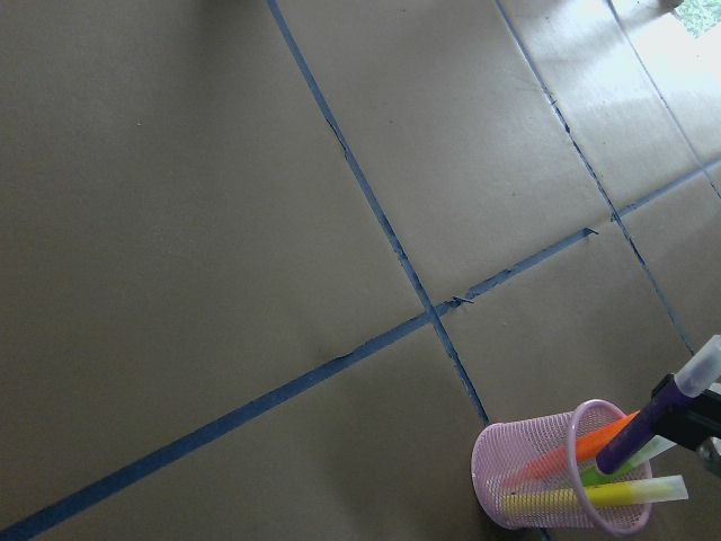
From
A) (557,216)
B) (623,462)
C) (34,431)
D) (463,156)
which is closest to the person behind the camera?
(34,431)

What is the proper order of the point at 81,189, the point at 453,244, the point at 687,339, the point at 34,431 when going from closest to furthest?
the point at 34,431, the point at 81,189, the point at 453,244, the point at 687,339

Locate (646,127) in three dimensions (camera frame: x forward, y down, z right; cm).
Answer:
(87.1, -24.1, 47.7)

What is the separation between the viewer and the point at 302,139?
1.457 feet

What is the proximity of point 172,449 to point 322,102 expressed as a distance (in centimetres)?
31.7

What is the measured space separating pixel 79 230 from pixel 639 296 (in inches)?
24.81

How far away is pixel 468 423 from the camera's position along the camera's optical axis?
0.43m

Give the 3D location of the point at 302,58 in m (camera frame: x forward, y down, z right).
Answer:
(0.479, -0.197, -0.053)

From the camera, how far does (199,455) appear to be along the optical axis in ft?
1.02

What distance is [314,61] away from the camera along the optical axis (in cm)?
48.6

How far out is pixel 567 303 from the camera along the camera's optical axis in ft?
1.87

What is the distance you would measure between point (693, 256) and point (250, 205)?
715mm

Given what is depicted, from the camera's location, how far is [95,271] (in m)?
0.32

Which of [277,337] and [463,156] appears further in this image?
[463,156]

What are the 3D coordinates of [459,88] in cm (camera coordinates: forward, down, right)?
(60.3, -21.2, 11.4)

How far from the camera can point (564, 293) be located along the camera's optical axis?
22.62 inches

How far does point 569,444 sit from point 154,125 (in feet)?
1.19

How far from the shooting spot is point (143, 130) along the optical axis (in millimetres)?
366

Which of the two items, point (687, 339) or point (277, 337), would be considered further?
point (687, 339)

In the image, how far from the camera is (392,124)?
20.27 inches

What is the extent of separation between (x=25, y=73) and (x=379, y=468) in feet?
1.16

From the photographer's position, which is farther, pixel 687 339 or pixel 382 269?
pixel 687 339

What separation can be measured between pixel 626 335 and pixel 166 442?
52.8 centimetres
